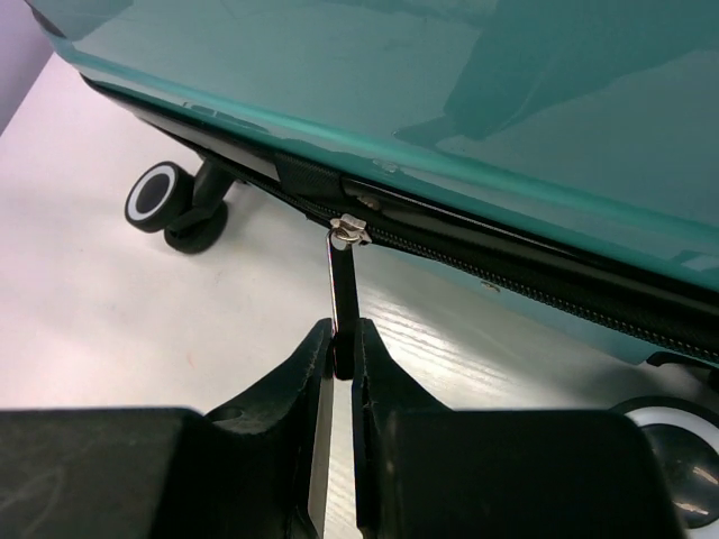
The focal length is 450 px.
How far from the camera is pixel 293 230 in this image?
12.41 inches

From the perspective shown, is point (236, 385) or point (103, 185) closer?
point (236, 385)

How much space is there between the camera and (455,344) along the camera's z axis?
240 mm

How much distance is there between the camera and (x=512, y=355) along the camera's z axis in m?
0.228

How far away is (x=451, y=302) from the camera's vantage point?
25.1 centimetres

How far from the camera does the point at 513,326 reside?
0.233 meters

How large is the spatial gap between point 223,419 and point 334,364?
6.5cm

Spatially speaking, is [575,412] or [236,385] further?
[236,385]

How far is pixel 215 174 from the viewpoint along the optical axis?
299mm

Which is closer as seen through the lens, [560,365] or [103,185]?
[560,365]

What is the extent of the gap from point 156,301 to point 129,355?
0.045 meters

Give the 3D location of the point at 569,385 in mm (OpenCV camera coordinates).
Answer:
(103, 56, 213)

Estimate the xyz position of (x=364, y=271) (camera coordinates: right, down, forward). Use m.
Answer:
(0.004, -0.001, 0.280)

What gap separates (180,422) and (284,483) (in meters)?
0.032

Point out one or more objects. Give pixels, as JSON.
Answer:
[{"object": "slider", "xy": [351, 230]}, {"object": "black zipper", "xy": [528, 270]}]

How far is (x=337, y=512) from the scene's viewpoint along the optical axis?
0.230 meters

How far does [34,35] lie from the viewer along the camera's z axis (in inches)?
21.94

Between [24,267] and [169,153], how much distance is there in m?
0.186
